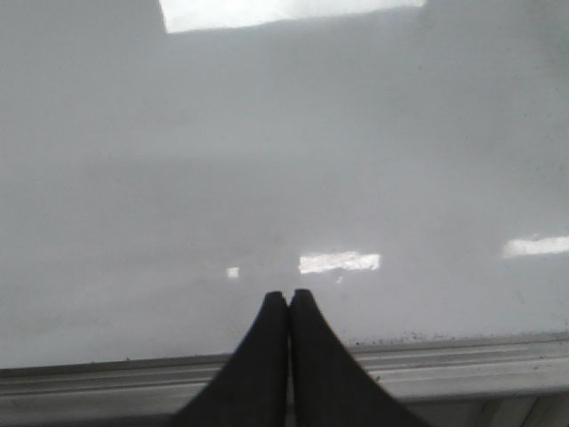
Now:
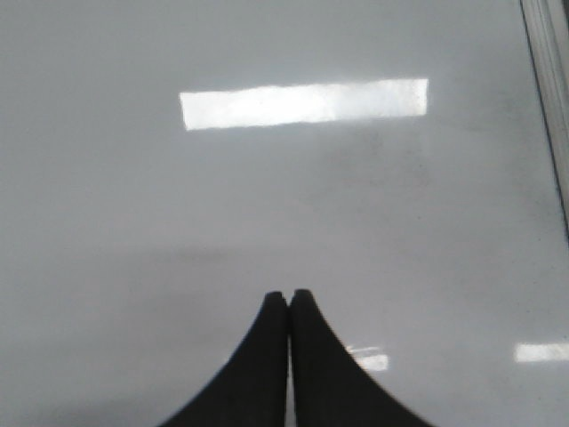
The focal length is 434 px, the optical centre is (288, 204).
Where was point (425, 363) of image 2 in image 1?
[421, 230]
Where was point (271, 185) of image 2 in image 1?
[248, 38]
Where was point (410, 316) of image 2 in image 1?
[407, 182]
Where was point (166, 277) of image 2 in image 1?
[133, 149]
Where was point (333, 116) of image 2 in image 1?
out of view
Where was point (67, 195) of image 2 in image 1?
[7, 56]
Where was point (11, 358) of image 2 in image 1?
out of view
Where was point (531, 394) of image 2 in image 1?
[534, 257]
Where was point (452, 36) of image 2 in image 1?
out of view
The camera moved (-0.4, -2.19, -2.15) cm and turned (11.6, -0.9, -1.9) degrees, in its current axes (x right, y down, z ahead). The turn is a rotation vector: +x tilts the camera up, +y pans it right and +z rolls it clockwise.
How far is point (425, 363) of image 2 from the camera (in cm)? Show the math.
Match in image 1: (421, 230)
Lens distortion: small
Corrected for the turn = (421, 230) rotated by (-11.6, 0.9, 1.9) degrees = (431, 326)
Shift in y = 326 - 363 = -37 px
Pixels from centre = 326 - 204 = 122 px
Depth = (focal length * move down - pixels from centre * move ahead) / shift = (434 * (-2.19) - 122 * (-2.15)) / (-37) = (-950.46 - (-262.3)) / (-37) = -688.16 / (-37) = 18.6 cm
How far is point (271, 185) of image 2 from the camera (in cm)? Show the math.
Match in image 1: (248, 38)
Lens distortion: small
Corrected for the turn = (248, 38) rotated by (-11.6, 0.9, 1.9) degrees = (261, 132)
Shift in y = 132 - 185 = -53 px
Pixels from centre = 132 - 204 = -72 px
Depth = (focal length * move down - pixels from centre * move ahead) / shift = (434 * (-2.19) - (-72) * (-2.15)) / (-53) = (-950.46 - 154.8) / (-53) = -1105.26 / (-53) = 20.9 cm
